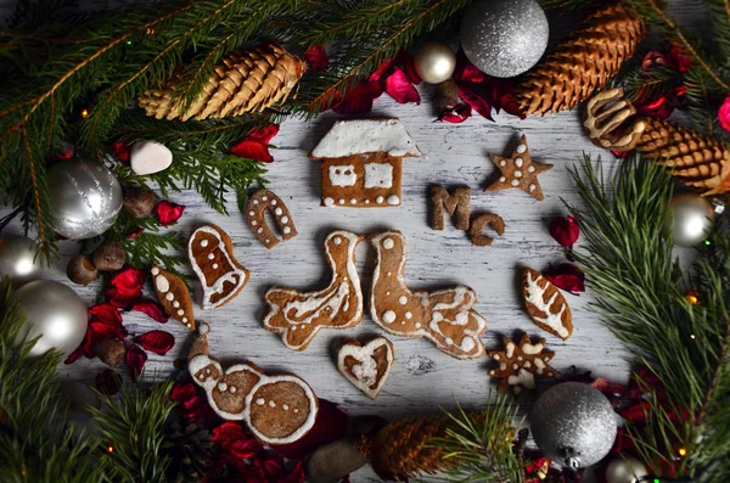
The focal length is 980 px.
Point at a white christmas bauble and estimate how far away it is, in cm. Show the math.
Position in the image: (83, 198)
Opposite edges: (77, 159), (90, 237)
Size in pixels = √((90 - 77)² + (237 - 159)²) = 79 px
Physical size ≈ 5.6 cm
Depth = focal length · physical size / size in pixels = 980 · 5.6 / 79 = 69.5 cm
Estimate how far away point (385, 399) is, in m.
0.76
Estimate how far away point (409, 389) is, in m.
0.76
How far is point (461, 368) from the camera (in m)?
0.75
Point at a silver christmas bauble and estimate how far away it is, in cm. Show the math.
Position in the image: (573, 425)
Opposite edges: (542, 394), (605, 455)
Size in pixels = √((605 - 542)² + (455 - 394)²) = 88 px
Physical size ≈ 6.2 cm
Depth = focal length · physical size / size in pixels = 980 · 6.2 / 88 = 69.0 cm
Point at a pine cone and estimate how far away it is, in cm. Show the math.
Position in the image: (232, 86)
Opposite edges: (146, 112), (304, 65)
Size in pixels = √((304 - 146)² + (112 - 65)²) = 165 px
Physical size ≈ 11.5 cm
Depth = focal length · physical size / size in pixels = 980 · 11.5 / 165 = 68.3 cm
